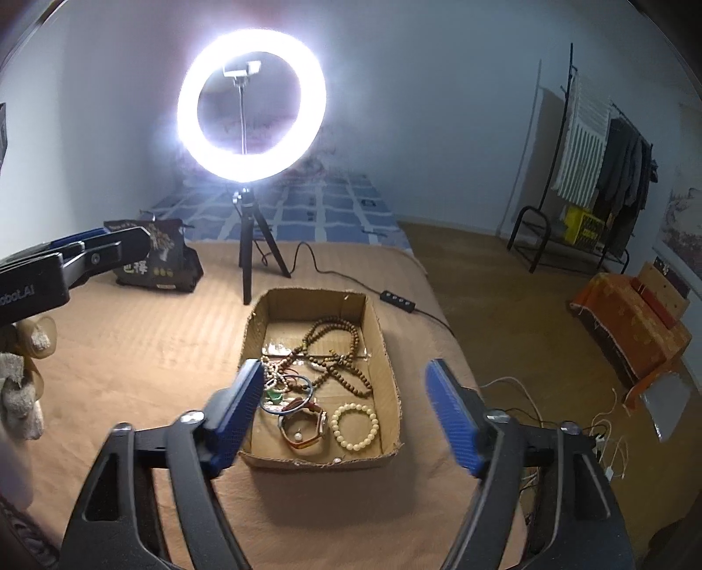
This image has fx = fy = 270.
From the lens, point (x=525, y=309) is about 113 cm away.
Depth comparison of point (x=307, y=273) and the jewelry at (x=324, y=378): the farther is point (x=307, y=273).
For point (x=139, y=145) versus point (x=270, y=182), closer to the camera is point (x=139, y=145).
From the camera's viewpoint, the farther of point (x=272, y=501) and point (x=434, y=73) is point (x=434, y=73).
